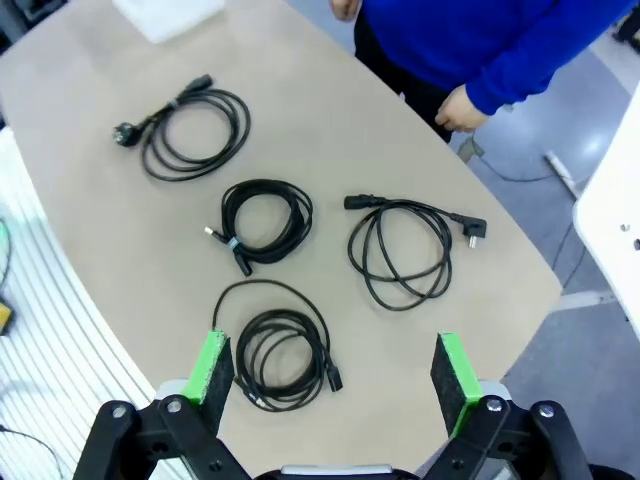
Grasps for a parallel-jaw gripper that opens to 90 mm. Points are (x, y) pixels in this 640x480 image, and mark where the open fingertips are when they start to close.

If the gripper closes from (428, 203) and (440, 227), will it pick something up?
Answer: No

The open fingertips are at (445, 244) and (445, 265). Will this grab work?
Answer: No

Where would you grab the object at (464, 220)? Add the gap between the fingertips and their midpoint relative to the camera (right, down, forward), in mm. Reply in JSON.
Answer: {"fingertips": [[432, 245], [458, 254]], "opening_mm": 46, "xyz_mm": [190, 3, 533]}

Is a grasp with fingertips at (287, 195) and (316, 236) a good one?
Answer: No

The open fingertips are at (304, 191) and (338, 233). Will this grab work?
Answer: No

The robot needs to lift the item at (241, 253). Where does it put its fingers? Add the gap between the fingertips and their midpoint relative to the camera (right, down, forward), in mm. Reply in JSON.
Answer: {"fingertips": [[275, 215], [308, 255]], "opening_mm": 73, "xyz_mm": [-41, -17, 508]}

